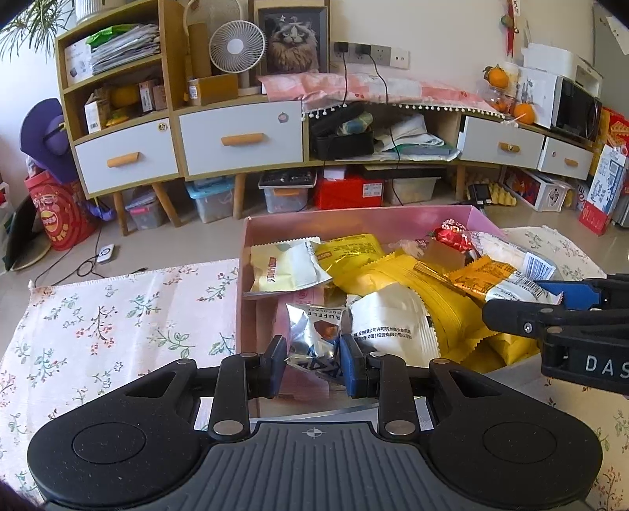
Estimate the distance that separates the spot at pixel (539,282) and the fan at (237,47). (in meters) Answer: approx. 0.941 meters
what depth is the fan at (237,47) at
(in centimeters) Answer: approx. 67.4 centimeters
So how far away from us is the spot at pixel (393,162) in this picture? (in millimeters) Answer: approx. 888 millimeters
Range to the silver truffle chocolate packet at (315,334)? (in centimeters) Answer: approx. 14.7 centimeters
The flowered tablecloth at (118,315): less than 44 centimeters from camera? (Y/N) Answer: Y
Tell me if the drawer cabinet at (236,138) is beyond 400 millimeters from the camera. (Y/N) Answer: Y
